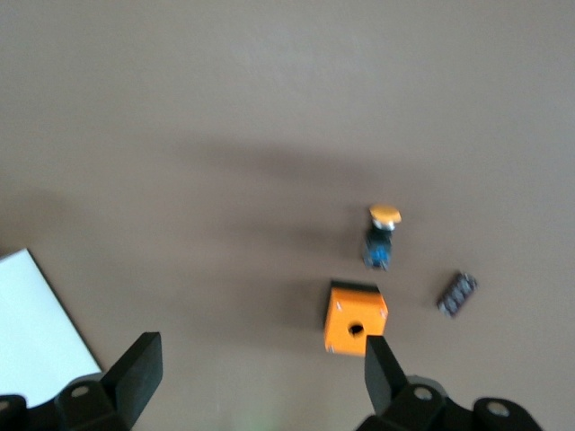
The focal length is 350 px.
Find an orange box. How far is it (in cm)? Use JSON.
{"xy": [356, 320], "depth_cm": 46.0}
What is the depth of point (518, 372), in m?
0.553
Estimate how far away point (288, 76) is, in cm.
42.5
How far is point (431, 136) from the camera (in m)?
0.441
